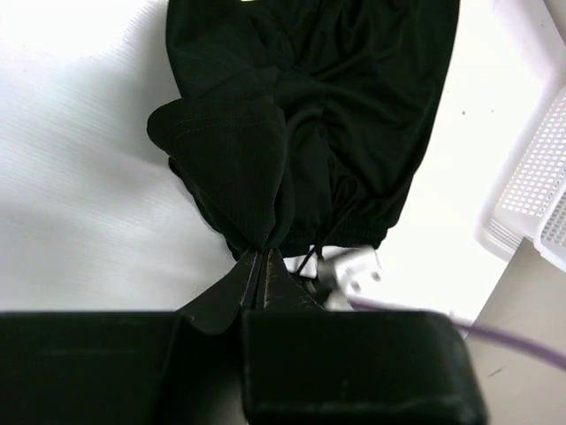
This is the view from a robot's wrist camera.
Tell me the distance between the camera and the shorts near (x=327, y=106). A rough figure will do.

Approximately 416 millimetres

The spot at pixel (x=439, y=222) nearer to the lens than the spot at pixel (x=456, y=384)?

No

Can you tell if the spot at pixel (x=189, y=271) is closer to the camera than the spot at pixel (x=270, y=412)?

No

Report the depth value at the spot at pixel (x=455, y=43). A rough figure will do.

Approximately 481 millimetres

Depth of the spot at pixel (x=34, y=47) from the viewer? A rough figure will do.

Approximately 286 millimetres

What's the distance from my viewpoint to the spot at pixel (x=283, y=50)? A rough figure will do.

Approximately 376 millimetres

